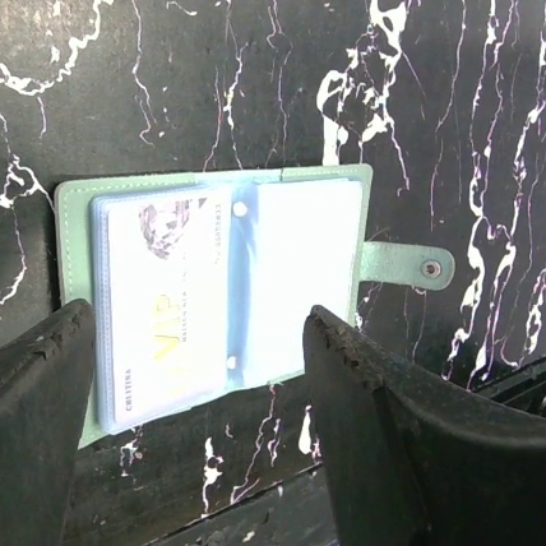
- the card holder at x=202, y=255 z-depth: 9 in.
- the pale VIP credit card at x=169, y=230 along-axis offset from the fingertips: 2 in.
- the pale VIP credit card L/R of the jaws: Left.
